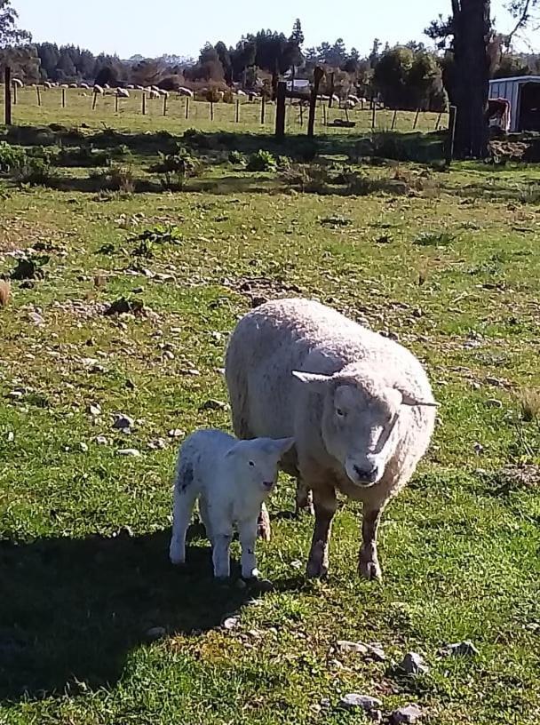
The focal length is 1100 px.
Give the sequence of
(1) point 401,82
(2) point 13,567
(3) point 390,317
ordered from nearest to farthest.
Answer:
(2) point 13,567
(3) point 390,317
(1) point 401,82

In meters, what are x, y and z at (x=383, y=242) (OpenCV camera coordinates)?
(1.86, -1.98, 18.00)

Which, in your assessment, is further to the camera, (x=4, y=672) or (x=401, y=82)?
(x=401, y=82)

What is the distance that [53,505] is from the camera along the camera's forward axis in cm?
702

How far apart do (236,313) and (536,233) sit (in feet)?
31.3

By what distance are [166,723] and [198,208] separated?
16.3 m

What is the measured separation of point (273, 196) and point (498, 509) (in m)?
15.9

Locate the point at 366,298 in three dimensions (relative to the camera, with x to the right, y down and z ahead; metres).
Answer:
(1.21, -0.81, 13.79)

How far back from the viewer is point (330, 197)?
2322cm

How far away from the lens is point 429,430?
6574 mm

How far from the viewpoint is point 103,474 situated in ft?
24.8

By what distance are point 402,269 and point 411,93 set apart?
4869 centimetres

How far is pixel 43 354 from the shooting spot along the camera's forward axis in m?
10.4

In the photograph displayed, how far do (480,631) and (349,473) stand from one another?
3.73ft

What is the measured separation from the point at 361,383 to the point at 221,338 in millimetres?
5750

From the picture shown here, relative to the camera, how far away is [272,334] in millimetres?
7121

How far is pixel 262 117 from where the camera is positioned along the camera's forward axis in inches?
1716

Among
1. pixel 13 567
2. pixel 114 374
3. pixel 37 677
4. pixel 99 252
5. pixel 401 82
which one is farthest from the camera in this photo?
pixel 401 82

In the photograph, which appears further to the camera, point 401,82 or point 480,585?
point 401,82

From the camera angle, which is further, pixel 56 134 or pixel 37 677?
pixel 56 134

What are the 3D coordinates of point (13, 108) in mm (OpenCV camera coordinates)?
(-9952, -9849, 42594)

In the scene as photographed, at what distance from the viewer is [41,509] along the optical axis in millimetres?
6918

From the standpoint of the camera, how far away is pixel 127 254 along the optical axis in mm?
15336
